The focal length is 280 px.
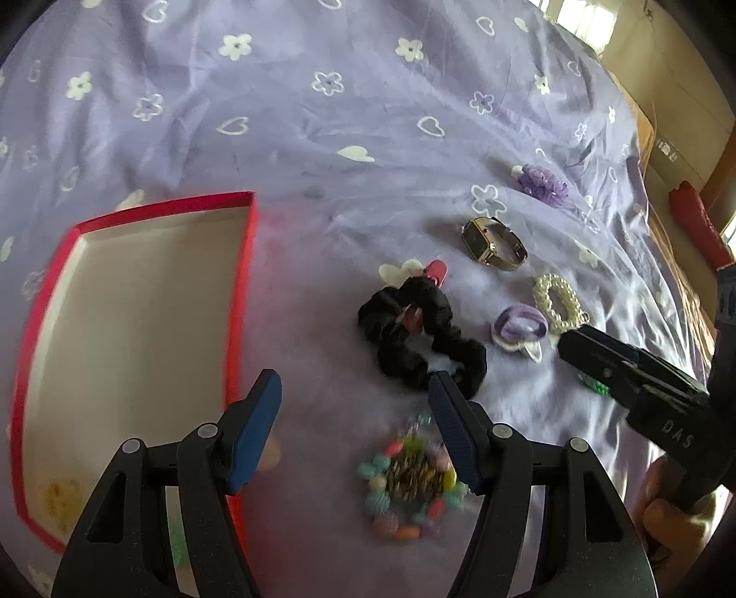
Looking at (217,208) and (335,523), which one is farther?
(217,208)

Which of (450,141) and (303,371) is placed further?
(450,141)

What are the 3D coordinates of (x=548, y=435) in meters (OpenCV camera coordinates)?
(0.136, 0.094, 0.150)

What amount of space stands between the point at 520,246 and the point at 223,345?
25.6cm

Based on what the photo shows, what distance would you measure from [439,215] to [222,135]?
0.242m

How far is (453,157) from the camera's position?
29.5 centimetres

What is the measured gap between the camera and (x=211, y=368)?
0.499 ft

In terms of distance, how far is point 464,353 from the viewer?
15.6 centimetres

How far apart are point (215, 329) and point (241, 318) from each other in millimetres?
20

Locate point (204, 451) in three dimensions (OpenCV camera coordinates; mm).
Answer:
(-42, 42, 63)

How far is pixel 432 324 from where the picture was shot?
6.51 inches

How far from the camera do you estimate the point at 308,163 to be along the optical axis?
0.242 metres

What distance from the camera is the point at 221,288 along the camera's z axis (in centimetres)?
18.0

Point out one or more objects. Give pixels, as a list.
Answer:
- beaded bracelet (410, 488)

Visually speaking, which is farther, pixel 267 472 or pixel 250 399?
pixel 267 472

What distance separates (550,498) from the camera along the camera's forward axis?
0.053 metres

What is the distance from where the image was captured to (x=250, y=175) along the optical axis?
0.756 feet

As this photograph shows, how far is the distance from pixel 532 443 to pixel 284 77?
0.420 m
